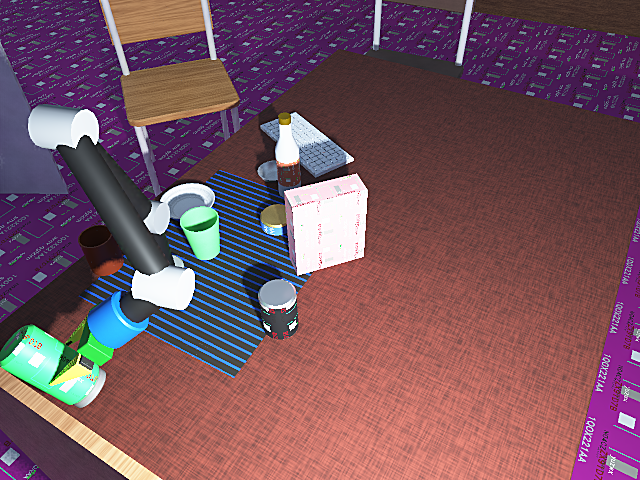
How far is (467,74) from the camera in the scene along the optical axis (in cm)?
313.5

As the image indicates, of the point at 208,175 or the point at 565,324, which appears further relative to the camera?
the point at 208,175

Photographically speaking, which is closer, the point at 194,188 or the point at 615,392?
the point at 194,188

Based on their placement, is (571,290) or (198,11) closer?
(571,290)

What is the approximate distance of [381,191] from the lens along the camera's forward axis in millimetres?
1397

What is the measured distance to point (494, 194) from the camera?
4.527 ft

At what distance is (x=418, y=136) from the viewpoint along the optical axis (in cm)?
157.5

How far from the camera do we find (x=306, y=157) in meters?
1.482

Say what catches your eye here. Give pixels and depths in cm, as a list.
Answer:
- jar (46,363): 82.2 cm
- can (278,309): 99.4 cm

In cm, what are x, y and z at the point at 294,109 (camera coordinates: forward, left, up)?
(169.5, 8.2, 42.2)

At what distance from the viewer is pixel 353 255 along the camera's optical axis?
121.2cm

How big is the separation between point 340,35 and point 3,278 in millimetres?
2547

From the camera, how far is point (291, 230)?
111.8 cm

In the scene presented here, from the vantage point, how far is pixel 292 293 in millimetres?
1014

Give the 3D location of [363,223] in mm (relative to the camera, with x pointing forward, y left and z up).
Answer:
(1150, -95, 36)

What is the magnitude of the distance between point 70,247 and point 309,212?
4.894ft

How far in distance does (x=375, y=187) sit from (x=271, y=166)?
0.296 meters

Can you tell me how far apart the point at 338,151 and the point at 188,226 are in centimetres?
51.2
